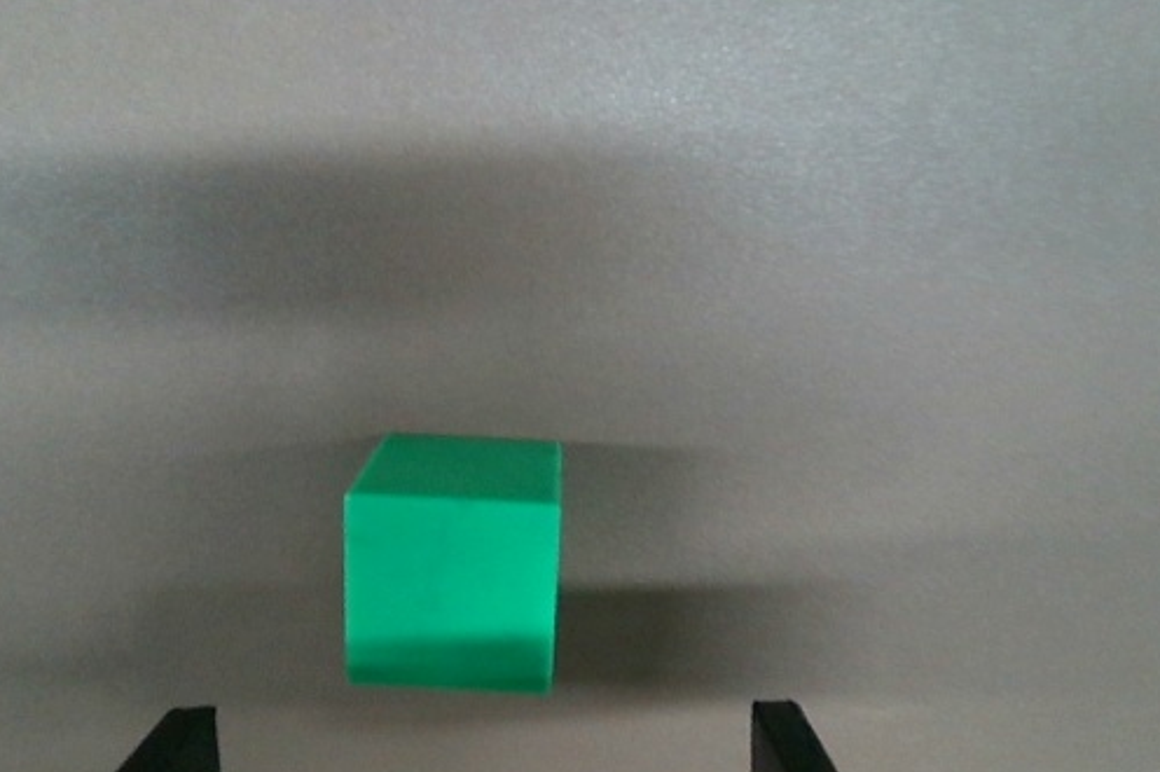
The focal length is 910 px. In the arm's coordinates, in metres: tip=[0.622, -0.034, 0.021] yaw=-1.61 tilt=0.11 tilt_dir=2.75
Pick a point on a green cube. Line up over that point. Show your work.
Green cube: pixel (457, 562)
Going straight down, the gripper lands at: (498, 642)
Gap right in the image ≈ -0.003 m
Gap up in the image ≈ 0.034 m
Image right, in the arm's axes = (cos(yaw), sin(yaw)) = (cos(-1.61), sin(-1.61)) = (-0.039, -0.999)
Image up, in the arm's axes = (-sin(yaw), cos(yaw)) = (0.999, -0.039)
Move = gap right * image right + gap up * image up = -0.003 * (-0.039, -0.999) + 0.034 * (0.999, -0.039) = (0.034, 0.002) m
New position = tip + move = (0.622, -0.034) + (0.034, 0.002) = (0.656, -0.032) m
Length of the move = sqrt(0.034^2 + 0.002^2) = 0.034 m
Lined up already (within 0.02 m)? 0.034 >= 0.02, so no
